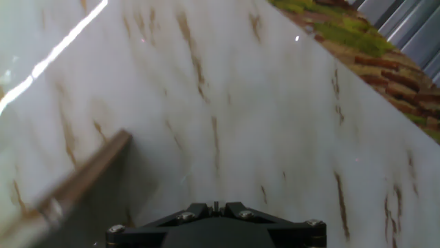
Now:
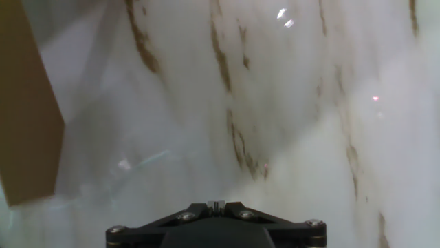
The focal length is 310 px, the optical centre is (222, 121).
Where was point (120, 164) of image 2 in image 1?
out of view
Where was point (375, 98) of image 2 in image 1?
out of view
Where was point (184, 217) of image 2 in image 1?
on the gripper
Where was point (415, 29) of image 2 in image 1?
[347, 236]
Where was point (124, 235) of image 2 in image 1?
on the gripper
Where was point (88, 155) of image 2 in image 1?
out of view
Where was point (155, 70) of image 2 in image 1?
out of view
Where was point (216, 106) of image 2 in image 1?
out of view
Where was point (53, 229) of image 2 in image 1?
out of view
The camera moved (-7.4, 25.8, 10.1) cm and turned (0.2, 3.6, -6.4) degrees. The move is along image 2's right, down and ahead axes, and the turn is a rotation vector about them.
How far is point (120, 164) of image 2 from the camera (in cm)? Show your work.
Same point in image 1: out of view, so can't triangulate
Depth ≈ 29.2 cm
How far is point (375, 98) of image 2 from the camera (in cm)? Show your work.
Same point in image 1: out of view, so can't triangulate
Depth ≈ 30.6 cm
